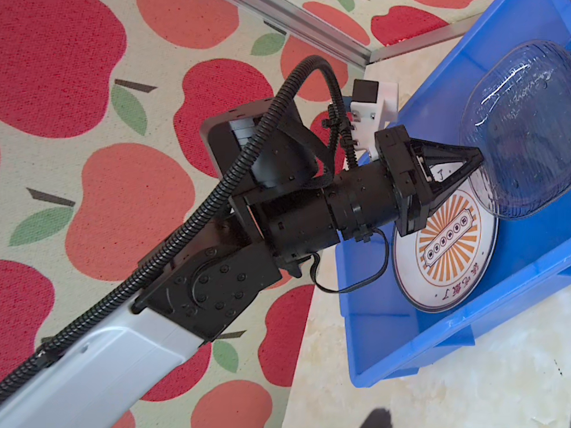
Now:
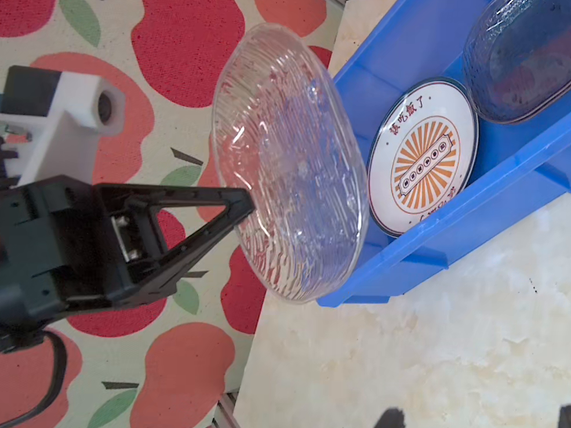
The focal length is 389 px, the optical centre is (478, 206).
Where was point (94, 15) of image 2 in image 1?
[141, 107]
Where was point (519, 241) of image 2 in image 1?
[542, 321]
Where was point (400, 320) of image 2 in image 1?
[430, 389]
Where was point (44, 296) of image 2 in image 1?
moved
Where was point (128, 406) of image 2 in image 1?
out of view
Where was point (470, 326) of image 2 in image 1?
[498, 402]
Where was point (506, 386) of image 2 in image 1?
out of view
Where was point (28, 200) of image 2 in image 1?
moved
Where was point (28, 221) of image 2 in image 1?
moved
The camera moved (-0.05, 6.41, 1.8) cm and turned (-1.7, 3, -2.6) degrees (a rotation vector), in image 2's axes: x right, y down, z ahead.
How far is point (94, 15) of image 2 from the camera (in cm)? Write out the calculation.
Match in image 1: (141, 107)
Lens distortion: small, but non-square pixels can throw off triangulation
Estimated depth ~ 52.3 cm
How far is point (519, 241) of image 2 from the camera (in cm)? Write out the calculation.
Match in image 1: (542, 321)
Lens distortion: small, but non-square pixels can throw off triangulation
Estimated depth ~ 36.5 cm
